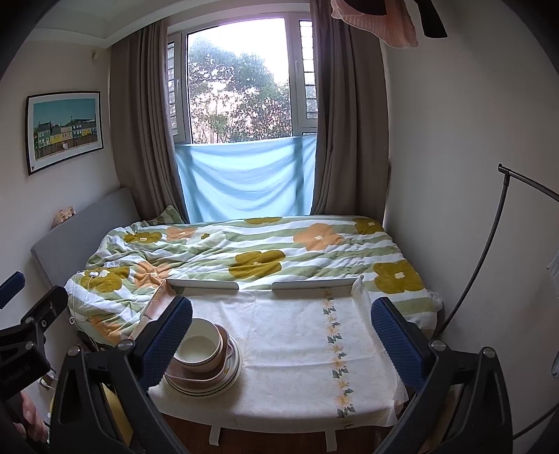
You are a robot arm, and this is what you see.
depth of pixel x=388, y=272 90 cm.
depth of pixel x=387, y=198 140 cm.
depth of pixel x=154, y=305 55 cm.
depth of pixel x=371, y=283 86 cm.
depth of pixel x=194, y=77 126 cm.
